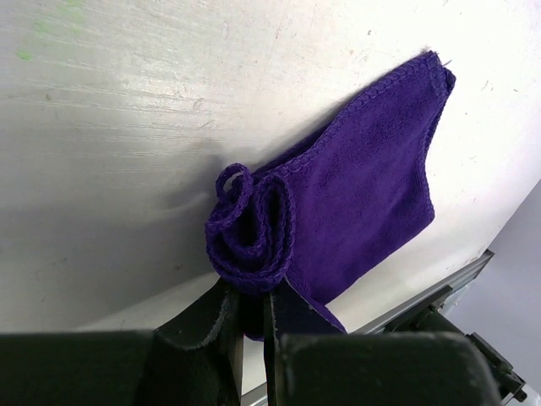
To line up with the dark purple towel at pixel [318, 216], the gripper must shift right.
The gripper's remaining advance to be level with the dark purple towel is 1 inch.
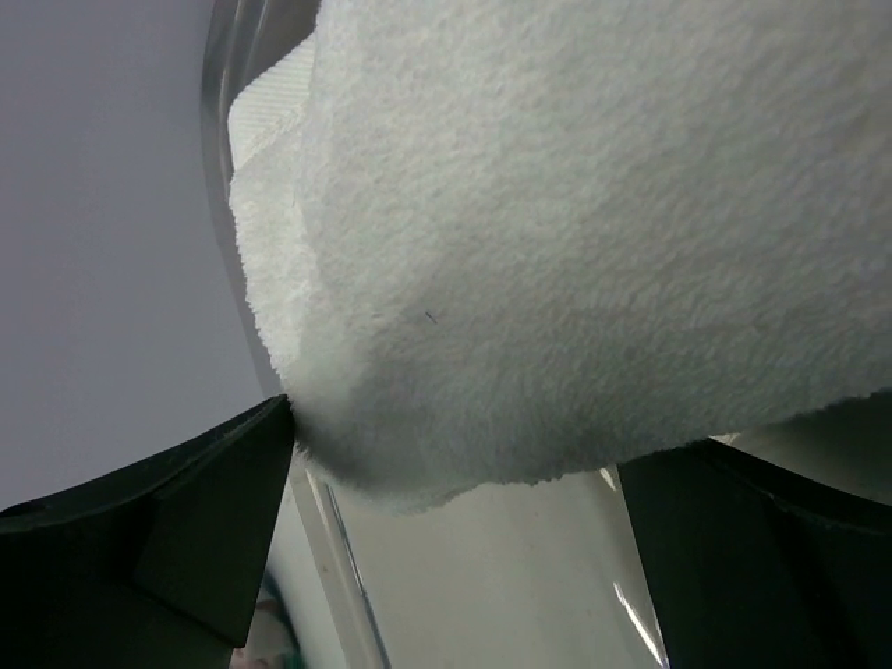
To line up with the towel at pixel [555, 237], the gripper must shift right.
